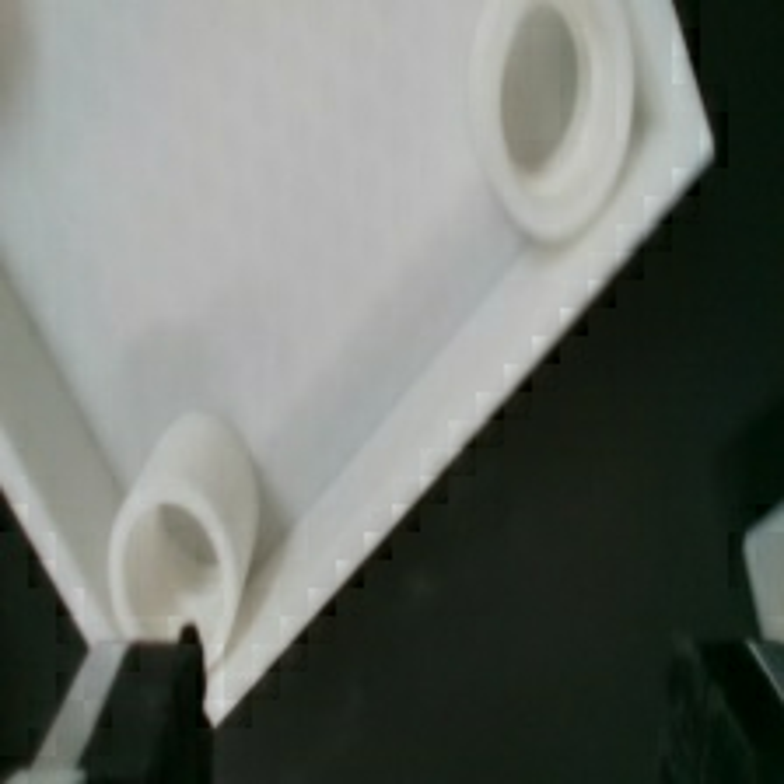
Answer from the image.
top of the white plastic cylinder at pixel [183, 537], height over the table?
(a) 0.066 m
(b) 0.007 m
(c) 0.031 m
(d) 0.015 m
c
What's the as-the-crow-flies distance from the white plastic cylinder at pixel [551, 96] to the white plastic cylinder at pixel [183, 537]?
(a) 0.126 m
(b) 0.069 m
a
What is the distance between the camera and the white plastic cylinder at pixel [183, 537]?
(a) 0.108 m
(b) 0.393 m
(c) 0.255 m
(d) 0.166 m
d
